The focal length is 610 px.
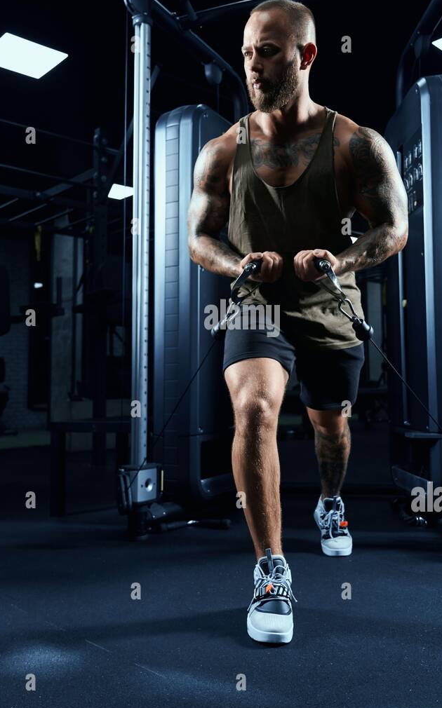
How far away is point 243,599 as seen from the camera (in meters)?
1.53

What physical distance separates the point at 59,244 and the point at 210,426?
19.1ft

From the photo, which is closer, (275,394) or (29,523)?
(275,394)

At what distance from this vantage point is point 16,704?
103cm

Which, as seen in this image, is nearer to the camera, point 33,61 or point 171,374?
point 171,374

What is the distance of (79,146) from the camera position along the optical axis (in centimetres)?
597

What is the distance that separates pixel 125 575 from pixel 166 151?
158 cm

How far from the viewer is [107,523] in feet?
8.16

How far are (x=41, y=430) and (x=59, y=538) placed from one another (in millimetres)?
6772

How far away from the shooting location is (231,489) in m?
2.47

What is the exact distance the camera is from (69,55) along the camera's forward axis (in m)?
4.25

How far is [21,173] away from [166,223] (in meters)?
5.02

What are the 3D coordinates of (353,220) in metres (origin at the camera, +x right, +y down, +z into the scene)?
(1.83, -1.83, 8.29)

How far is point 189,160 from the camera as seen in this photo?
2352 millimetres

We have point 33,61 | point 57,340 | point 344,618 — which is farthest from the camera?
point 57,340

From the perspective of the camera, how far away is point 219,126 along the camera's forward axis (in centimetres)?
251

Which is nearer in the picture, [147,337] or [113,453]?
[147,337]

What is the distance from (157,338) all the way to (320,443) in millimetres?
809

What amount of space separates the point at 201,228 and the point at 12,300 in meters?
7.89

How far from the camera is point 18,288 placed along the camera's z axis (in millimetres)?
9059

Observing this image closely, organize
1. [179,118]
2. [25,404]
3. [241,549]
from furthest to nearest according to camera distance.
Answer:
[25,404] > [179,118] > [241,549]

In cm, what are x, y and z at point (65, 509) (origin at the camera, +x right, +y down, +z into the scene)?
(-69, 69, 272)

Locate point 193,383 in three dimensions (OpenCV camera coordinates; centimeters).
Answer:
(-10, 11, 232)
